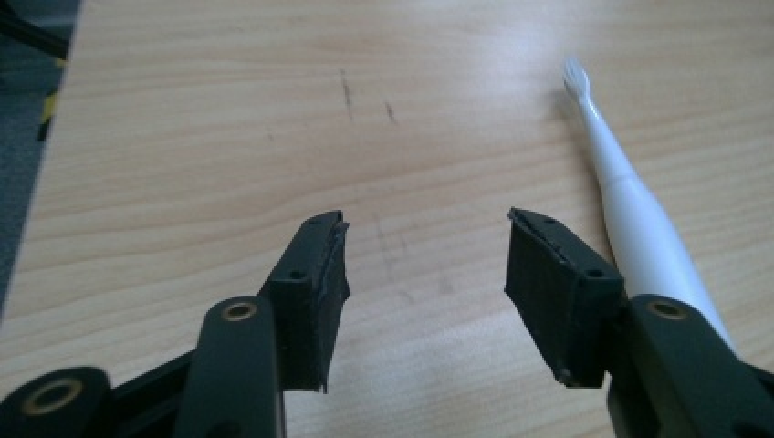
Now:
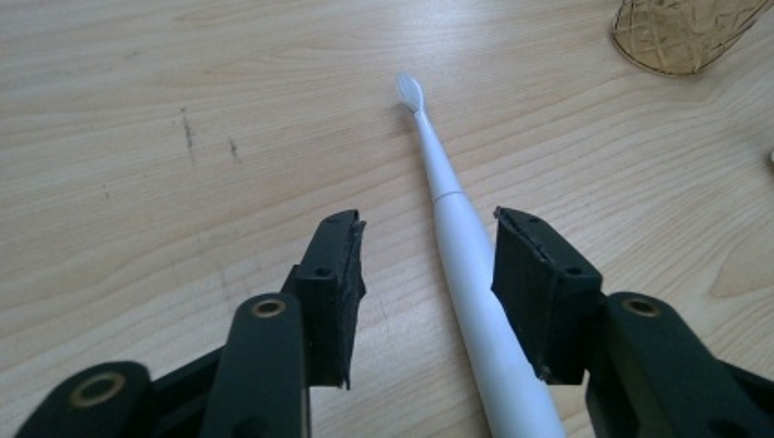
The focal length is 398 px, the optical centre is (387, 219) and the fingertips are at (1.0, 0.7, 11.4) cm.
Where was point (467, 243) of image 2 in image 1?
[648, 229]
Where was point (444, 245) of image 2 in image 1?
[617, 230]
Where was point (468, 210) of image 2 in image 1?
[648, 197]
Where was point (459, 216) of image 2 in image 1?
[637, 201]
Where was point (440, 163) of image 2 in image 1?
[612, 148]
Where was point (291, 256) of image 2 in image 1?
[446, 219]
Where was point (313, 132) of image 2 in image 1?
[468, 106]
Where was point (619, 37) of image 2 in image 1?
out of view
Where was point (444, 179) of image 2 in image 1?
[617, 164]
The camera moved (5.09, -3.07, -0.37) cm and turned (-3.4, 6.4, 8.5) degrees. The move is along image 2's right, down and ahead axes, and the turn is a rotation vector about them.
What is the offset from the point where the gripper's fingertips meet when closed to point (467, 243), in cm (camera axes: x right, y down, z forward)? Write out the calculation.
Same point in image 1: (648, 229)
Lens distortion: small
With the camera's turn undone = (648, 229) rotated by (3.4, -6.4, -8.5) degrees = (586, 172)
Shift in x = 586 - 467 = 119 px
Pixels from centre = 586 - 387 = 199 px
Depth = (focal length · move right - pixels from centre · move ahead) / shift = (398 · 5.09 - 199 · (-0.37)) / 119 = (2025.82 - (-73.63)) / 119 = 2099.45 / 119 = 17.6 cm
Right of the camera = (x - centre x) · depth / focal length = (467 - 387) · 17.6 / 398 = 3.5 cm
Down from the camera = (y - centre y) · depth / focal length = (243 - 219) · 17.6 / 398 = 1.1 cm
From the fingertips = (right, down, depth) - fingertips = (3.5, 1.1, 17.6) - (1.0, 0.7, 11.4) = (2.5, 0.4, 6.2) cm
Between the fingers? no
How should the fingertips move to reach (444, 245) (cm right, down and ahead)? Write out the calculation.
Same point in image 1: (617, 230)
Lens distortion: small
With the camera's turn undone = (617, 230) rotated by (3.4, -6.4, -8.5) degrees = (559, 177)
Shift in x = 559 - 444 = 115 px
Pixels from centre = 559 - 387 = 172 px
Depth = (focal length · move right - pixels from centre · move ahead) / shift = (398 · 5.09 - 172 · (-0.37)) / 115 = (2025.82 - (-63.64)) / 115 = 2089.46 / 115 = 18.2 cm
Right of the camera = (x - centre x) · depth / focal length = (444 - 387) · 18.2 / 398 = 2.6 cm
Down from the camera = (y - centre y) · depth / focal length = (245 - 219) · 18.2 / 398 = 1.2 cm
From the fingertips = (right, down, depth) - fingertips = (2.6, 1.2, 18.2) - (1.0, 0.7, 11.4) = (1.6, 0.5, 6.8) cm
Between the fingers? no
